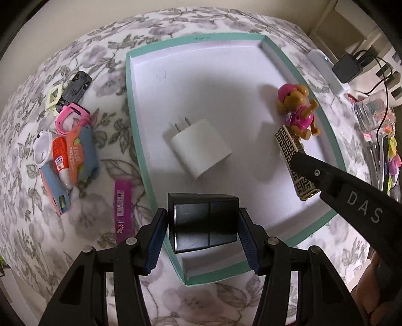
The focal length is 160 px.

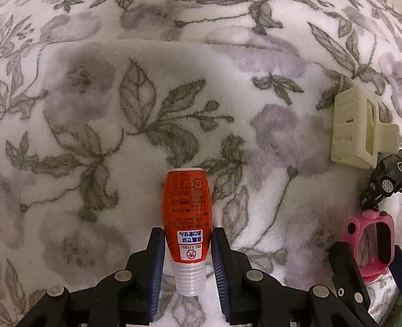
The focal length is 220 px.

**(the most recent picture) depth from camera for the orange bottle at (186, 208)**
11.0cm

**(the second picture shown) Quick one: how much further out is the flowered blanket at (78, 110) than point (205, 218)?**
2.1cm

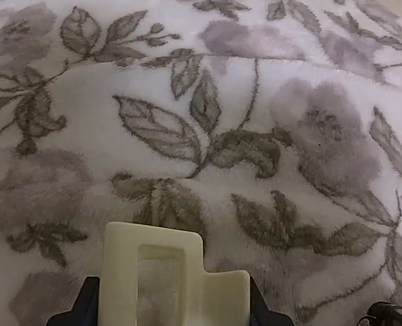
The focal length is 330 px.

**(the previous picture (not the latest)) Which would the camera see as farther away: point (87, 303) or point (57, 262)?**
point (57, 262)

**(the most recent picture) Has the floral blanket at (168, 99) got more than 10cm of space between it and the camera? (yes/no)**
yes

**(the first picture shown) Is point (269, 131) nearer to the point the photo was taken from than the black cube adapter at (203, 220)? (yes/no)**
no

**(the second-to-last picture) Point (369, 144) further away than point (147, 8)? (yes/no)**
no

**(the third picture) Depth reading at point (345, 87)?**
19.1cm

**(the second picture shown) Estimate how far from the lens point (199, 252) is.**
10.9cm

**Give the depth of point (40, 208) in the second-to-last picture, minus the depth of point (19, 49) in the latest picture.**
-5.3cm

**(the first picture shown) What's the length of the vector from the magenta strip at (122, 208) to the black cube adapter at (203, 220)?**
8.7cm

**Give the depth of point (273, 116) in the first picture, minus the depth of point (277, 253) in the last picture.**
2.2cm

